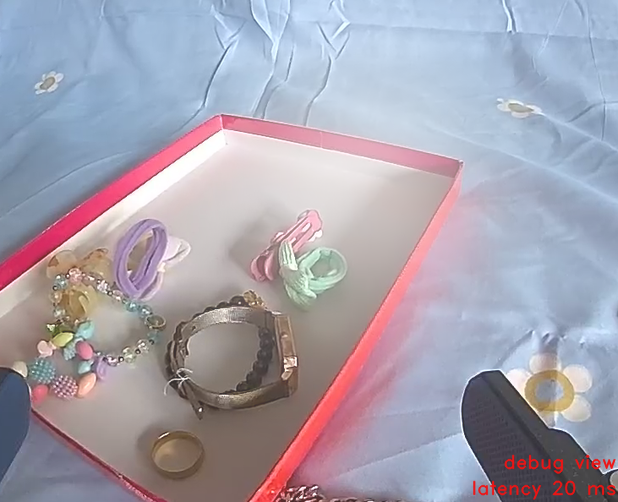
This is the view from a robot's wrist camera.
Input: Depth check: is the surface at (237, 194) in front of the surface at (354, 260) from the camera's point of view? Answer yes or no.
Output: no
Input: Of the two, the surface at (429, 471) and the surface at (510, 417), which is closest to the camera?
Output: surface at (510, 417)
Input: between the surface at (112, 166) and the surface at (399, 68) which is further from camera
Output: surface at (399, 68)
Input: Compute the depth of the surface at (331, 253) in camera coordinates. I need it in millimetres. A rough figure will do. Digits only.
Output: 308
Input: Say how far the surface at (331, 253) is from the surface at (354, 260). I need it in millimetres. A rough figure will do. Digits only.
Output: 15
